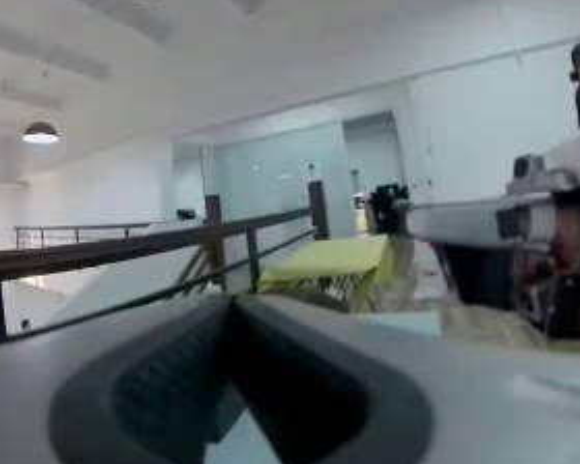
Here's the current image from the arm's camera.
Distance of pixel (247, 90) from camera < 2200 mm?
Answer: no
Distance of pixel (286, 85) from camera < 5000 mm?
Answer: yes
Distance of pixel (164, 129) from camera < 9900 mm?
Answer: yes
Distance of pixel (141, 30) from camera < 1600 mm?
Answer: no
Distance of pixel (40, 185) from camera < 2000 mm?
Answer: no
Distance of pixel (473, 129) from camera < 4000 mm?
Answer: yes
